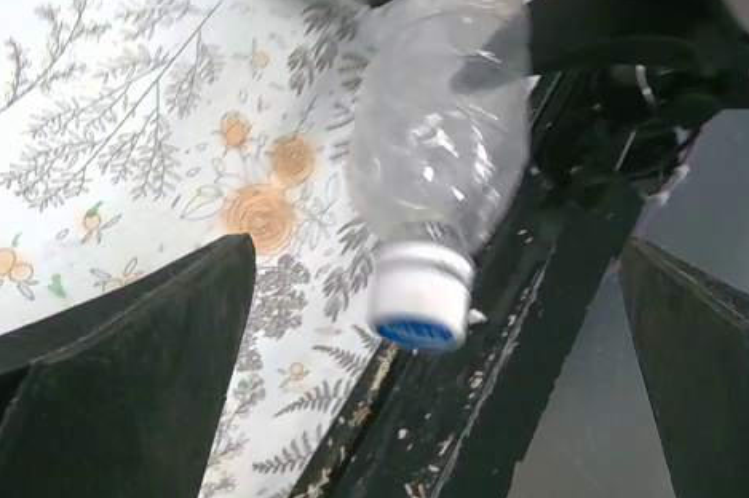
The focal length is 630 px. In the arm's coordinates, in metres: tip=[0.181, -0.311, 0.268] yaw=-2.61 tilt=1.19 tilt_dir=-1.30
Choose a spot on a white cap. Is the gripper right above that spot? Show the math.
White cap: at (419, 310)
Going straight down, the gripper lands at: (206, 292)
Gap right in the picture ≈ 0.012 m
Gap up in the picture ≈ -0.013 m
Picture right, in the arm's axes = (cos(yaw), sin(yaw)) = (cos(-2.61), sin(-2.61)) = (-0.862, -0.507)
Picture up, in the arm's axes = (-sin(yaw), cos(yaw)) = (0.507, -0.862)
Move = gap right × picture right + gap up × picture up = 0.012 × (-0.862, -0.507) + (-0.013) × (0.507, -0.862) = (-0.017, 0.005) m
New position = tip + move = (0.181, -0.311) + (-0.017, 0.005) = (0.164, -0.306) m
Length of the move = √((-0.017)² + 0.005²) = 0.018 m
Lined up (within 0.02 m)? 0.018 < 0.02, so yes
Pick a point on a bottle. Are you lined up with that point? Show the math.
Bottle: at (436, 158)
Going straight down, the gripper lands at: (206, 292)
Gap right in the picture ≈ 0.021 m
Gap up in the picture ≈ 0.034 m
Picture right, in the arm's axes = (cos(yaw), sin(yaw)) = (cos(-2.61), sin(-2.61)) = (-0.862, -0.507)
Picture up, in the arm's axes = (-sin(yaw), cos(yaw)) = (0.507, -0.862)
Move = gap right × picture right + gap up × picture up = 0.021 × (-0.862, -0.507) + 0.034 × (0.507, -0.862) = (-0.001, -0.040) m
New position = tip + move = (0.181, -0.311) + (-0.001, -0.040) = (0.180, -0.351) m
Length of the move = √((-0.001)² + (-0.040)²) = 0.040 m
Lined up (within 0.02 m)? 0.040 ≥ 0.02, so no
